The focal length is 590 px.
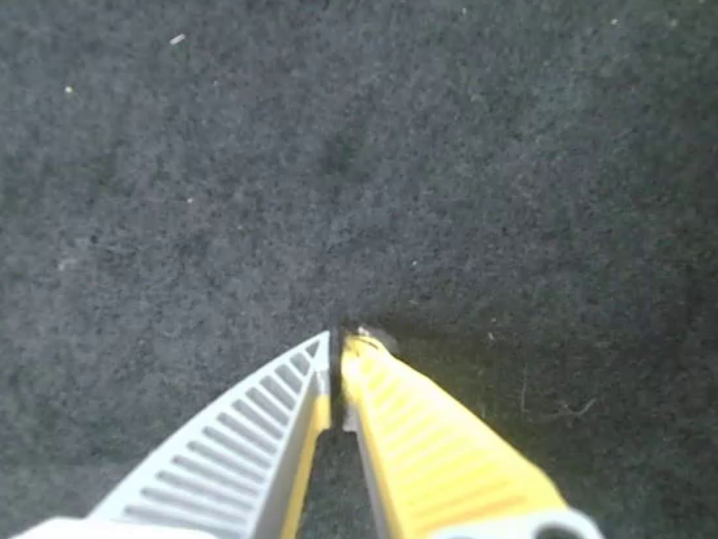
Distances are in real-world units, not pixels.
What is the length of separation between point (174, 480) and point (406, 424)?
0.04 m

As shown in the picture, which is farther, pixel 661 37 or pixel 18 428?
pixel 18 428

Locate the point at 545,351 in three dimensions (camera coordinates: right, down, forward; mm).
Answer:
(39, 17, 123)

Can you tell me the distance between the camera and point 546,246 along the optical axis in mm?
119

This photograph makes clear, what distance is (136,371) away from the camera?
0.427 feet

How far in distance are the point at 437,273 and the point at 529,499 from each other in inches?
2.05

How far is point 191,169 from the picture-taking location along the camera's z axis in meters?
0.12

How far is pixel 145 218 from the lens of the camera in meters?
0.12

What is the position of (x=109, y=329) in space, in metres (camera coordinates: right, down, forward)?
(-0.054, 0.013, 0.129)

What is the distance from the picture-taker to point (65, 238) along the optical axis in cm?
12.7

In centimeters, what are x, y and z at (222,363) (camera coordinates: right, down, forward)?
(-2.9, 2.0, 12.8)

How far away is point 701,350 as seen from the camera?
0.12m

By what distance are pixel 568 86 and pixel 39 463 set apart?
0.456 ft

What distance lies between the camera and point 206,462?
0.286 ft

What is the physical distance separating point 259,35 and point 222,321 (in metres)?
0.06

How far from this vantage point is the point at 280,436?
94mm

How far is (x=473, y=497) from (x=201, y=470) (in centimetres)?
3.8

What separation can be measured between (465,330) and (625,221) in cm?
3.9

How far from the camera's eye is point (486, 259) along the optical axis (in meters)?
0.12
